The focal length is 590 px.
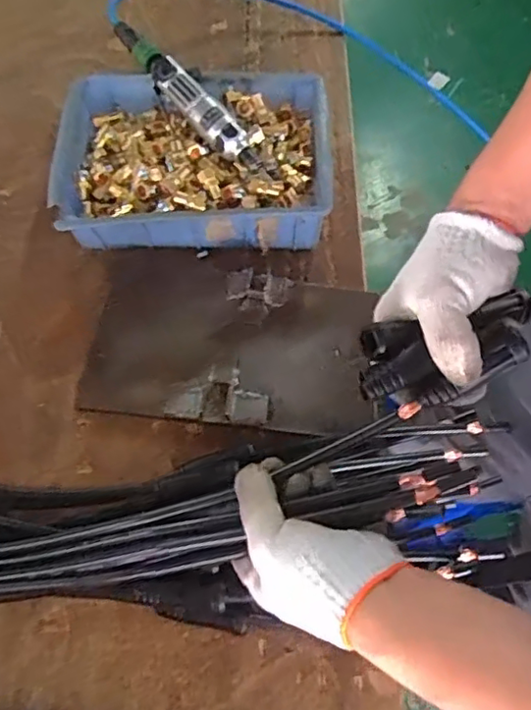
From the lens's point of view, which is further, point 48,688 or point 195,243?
point 195,243

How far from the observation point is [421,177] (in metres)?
1.704

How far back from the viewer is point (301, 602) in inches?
14.74

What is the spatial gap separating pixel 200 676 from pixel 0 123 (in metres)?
0.698

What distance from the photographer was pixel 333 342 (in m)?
0.631

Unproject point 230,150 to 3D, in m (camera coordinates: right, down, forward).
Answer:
(-0.038, -0.221, 0.638)

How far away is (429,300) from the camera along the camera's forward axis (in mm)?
395

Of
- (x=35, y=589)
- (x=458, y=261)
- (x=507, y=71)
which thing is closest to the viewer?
(x=458, y=261)

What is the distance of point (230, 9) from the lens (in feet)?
2.848

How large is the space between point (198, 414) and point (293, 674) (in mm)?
247

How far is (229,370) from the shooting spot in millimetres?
615

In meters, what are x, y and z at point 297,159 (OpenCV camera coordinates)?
(0.036, -0.219, 0.661)

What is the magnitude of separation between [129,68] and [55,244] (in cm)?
29.7

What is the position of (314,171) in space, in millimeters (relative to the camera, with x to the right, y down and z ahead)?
(54, -203, 651)

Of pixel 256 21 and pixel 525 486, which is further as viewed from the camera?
pixel 256 21

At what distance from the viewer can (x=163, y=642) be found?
0.527m

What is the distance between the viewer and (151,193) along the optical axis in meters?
0.638

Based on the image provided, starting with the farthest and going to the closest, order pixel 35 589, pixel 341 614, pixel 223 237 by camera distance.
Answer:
pixel 223 237
pixel 35 589
pixel 341 614

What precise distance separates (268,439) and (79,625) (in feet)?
0.773

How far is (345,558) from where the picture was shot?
14.78 inches

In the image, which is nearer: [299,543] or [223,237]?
[299,543]

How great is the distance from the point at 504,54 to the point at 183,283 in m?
1.766

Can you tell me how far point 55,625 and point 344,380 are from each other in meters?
0.351
